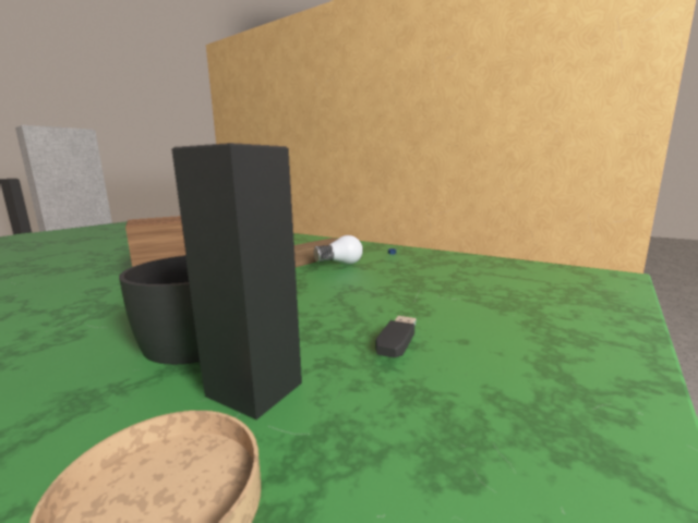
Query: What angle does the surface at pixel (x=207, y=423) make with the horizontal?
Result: roughly 90 deg
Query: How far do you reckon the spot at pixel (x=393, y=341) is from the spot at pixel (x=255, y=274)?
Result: roughly 94mm
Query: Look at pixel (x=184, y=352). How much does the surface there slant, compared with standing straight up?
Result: roughly 11 deg
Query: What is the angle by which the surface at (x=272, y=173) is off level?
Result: roughly 90 deg
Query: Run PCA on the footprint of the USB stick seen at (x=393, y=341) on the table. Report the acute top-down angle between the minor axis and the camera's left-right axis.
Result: roughly 23 deg
